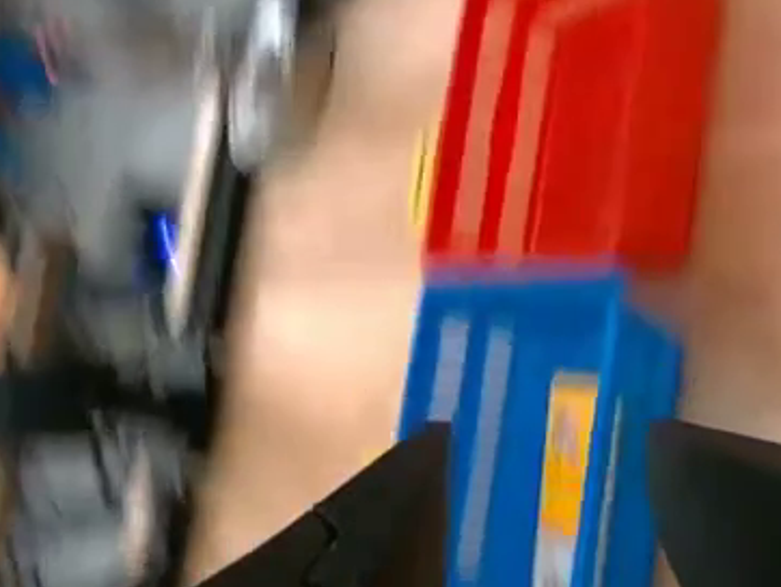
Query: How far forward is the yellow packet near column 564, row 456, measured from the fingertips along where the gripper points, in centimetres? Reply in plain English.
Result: The fingertips would draw level with the yellow packet near column 564, row 456 after a forward move of 14.8 centimetres.
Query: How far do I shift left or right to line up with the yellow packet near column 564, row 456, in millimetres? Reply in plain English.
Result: In the left-right direction, the yellow packet near column 564, row 456 is displaced from the claw by 18 millimetres right.
